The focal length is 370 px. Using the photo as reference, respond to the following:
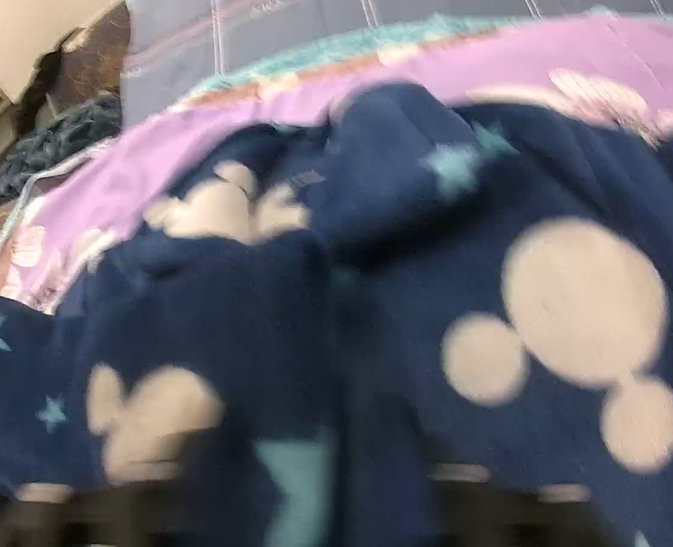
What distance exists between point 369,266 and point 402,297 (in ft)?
0.065

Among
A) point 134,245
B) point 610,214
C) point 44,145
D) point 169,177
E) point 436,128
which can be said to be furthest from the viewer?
point 44,145

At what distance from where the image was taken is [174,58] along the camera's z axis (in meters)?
0.657

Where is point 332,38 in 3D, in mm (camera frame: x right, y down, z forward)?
(3, -430, 573)

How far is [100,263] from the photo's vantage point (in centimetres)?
23.2

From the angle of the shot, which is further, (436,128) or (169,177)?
(169,177)

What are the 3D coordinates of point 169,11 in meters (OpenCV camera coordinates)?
(-0.378, -0.649, 0.655)

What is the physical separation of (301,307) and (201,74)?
71.2 centimetres

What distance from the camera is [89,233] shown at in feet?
1.404

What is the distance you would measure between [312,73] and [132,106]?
1.478 feet

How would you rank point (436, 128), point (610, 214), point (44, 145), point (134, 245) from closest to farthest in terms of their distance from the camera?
point (610, 214)
point (436, 128)
point (134, 245)
point (44, 145)

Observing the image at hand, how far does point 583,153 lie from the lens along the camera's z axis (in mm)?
129

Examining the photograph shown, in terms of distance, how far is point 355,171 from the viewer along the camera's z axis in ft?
0.544

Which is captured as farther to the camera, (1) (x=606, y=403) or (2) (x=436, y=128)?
(2) (x=436, y=128)

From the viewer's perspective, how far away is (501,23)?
492 mm

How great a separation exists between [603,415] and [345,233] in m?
0.116

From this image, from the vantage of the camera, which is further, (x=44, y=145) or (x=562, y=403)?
(x=44, y=145)

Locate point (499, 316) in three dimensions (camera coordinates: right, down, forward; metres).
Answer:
(0.056, 0.013, 0.116)

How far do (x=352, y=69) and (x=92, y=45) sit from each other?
876 millimetres

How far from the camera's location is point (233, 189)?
204 mm

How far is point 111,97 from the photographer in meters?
0.806

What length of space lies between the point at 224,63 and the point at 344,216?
2.181 ft

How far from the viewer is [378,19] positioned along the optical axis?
1.804 ft
